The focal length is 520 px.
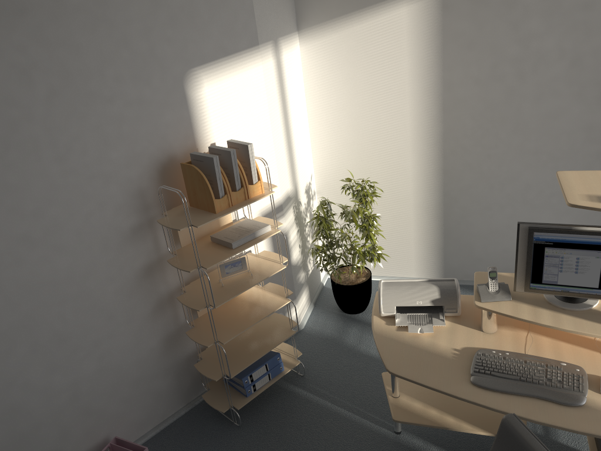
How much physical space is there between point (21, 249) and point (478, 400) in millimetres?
2210

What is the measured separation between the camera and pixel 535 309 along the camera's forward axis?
98.9 inches

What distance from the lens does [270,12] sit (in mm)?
3420

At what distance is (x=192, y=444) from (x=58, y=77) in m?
2.20

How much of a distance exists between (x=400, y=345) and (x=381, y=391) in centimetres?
88

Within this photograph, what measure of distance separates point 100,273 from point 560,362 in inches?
91.7

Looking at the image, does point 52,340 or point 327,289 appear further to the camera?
point 327,289

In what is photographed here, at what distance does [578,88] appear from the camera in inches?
139

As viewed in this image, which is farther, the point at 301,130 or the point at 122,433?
the point at 301,130

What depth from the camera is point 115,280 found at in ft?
9.46

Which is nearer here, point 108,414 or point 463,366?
point 463,366

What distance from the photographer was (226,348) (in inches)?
132

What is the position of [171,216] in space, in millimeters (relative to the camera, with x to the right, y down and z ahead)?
(-713, -50, 2869)

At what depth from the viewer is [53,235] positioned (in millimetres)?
2588

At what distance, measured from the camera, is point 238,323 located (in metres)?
3.16

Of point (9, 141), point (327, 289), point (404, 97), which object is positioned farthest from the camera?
point (327, 289)

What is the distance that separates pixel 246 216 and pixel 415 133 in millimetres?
1533

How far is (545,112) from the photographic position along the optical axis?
3666 mm

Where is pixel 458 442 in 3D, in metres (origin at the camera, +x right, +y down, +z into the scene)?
(0.89, 1.23, 2.94)

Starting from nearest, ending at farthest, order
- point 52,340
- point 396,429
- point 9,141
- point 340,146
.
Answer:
1. point 9,141
2. point 52,340
3. point 396,429
4. point 340,146

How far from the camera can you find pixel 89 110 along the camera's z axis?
2584mm

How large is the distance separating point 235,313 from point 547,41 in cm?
273

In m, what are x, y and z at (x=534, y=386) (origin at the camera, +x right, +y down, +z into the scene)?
(1.01, 0.70, 2.25)
